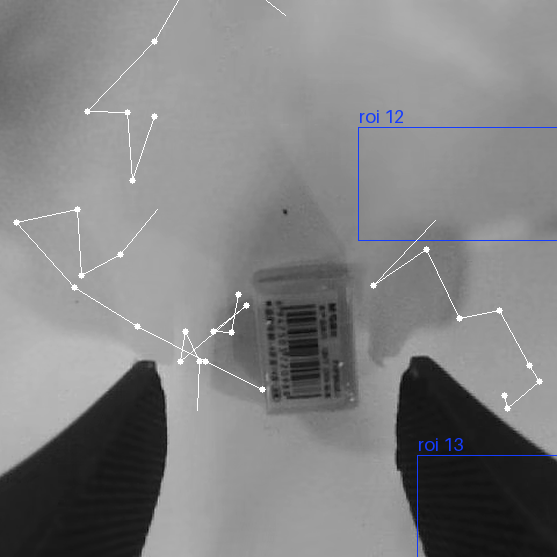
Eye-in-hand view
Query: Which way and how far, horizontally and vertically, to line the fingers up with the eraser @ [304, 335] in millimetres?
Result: right by 6 mm, then up by 5 mm
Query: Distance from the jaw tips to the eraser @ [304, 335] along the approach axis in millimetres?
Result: 8 mm
